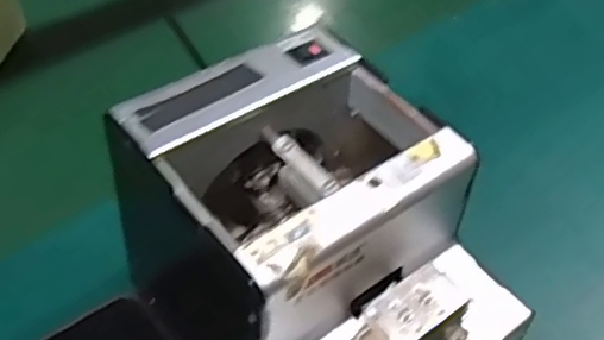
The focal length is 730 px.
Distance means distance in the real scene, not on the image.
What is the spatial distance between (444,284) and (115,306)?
0.18 metres

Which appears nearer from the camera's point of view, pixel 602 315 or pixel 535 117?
pixel 602 315

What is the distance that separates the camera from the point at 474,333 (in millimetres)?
356

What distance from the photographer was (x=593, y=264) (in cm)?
46.9

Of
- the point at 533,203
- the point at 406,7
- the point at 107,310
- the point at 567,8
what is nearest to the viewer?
the point at 107,310

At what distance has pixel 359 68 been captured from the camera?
1.237ft

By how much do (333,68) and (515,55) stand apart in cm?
30.3

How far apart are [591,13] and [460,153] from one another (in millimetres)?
418

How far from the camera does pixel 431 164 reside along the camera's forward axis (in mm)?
326

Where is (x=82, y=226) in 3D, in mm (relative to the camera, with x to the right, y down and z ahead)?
(-149, 38, 517)

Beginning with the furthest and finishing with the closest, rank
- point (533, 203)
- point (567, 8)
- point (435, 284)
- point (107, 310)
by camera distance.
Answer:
point (567, 8), point (533, 203), point (107, 310), point (435, 284)

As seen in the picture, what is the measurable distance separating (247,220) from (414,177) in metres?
0.13

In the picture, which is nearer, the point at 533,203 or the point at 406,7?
the point at 533,203

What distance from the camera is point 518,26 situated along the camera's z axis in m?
0.65

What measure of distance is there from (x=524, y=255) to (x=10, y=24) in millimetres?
445

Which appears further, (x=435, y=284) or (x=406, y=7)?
(x=406, y=7)

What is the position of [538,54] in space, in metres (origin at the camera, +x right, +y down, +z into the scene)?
(0.205, -0.101, 0.616)

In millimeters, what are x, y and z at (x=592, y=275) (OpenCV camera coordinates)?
(188, 68, 462)

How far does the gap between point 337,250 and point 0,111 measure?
0.39 metres

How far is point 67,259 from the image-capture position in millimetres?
493

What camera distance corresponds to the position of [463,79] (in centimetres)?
59.9

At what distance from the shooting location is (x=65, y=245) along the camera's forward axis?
50.4 cm

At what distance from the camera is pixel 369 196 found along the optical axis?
312mm
